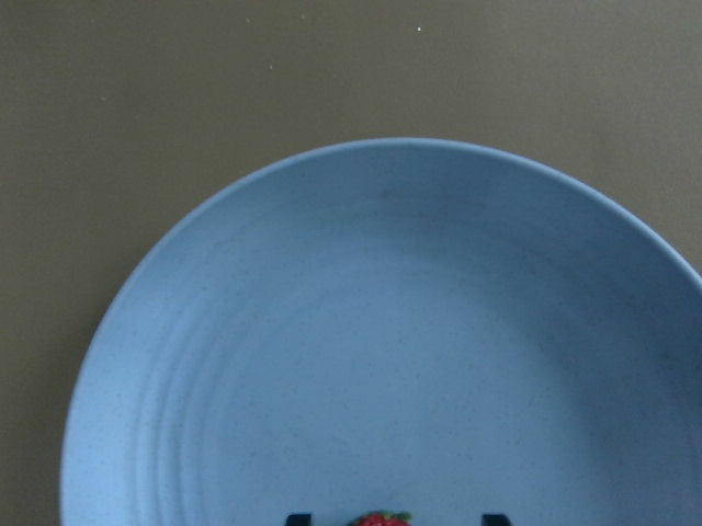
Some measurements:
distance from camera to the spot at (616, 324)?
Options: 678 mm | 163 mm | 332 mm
163 mm
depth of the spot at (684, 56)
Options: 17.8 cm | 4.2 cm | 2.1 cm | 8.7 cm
17.8 cm
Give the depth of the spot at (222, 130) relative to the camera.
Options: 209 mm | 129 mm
209 mm
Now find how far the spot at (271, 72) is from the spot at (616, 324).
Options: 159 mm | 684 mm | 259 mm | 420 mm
159 mm
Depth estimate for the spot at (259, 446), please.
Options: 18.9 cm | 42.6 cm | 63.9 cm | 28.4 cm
18.9 cm
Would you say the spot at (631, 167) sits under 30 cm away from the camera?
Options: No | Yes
Yes
